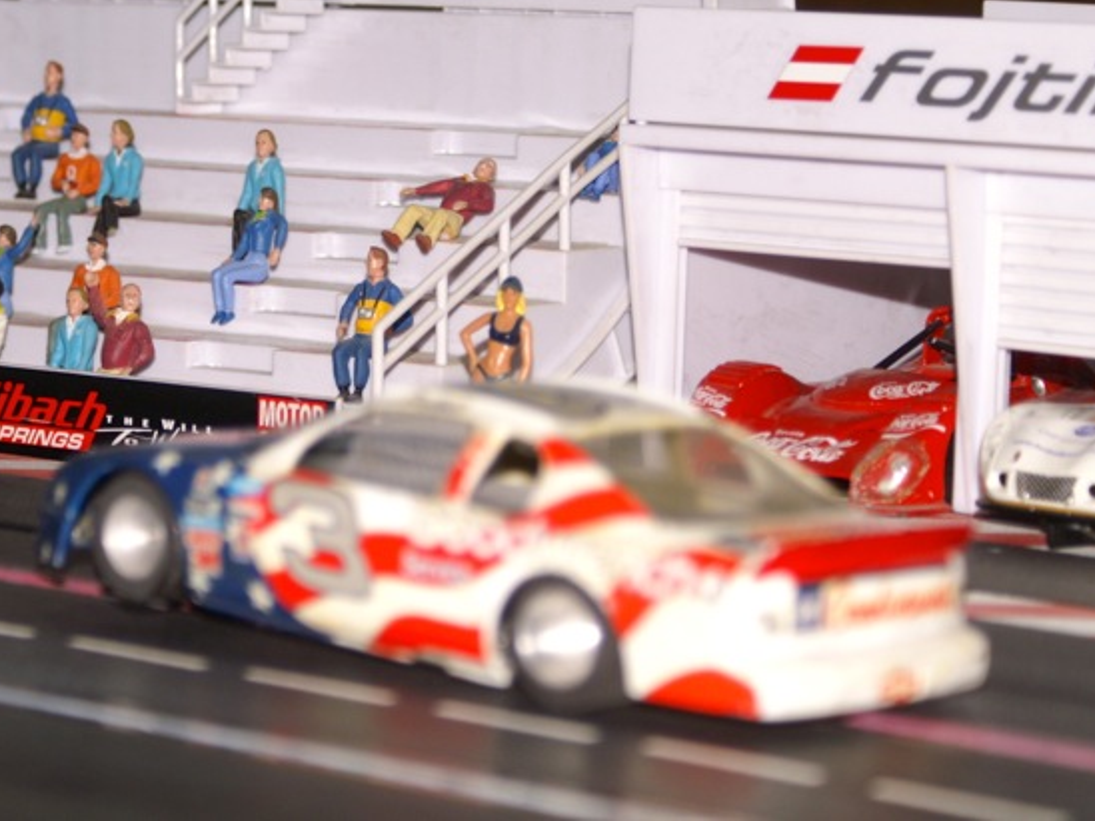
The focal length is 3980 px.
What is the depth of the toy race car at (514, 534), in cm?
83.0
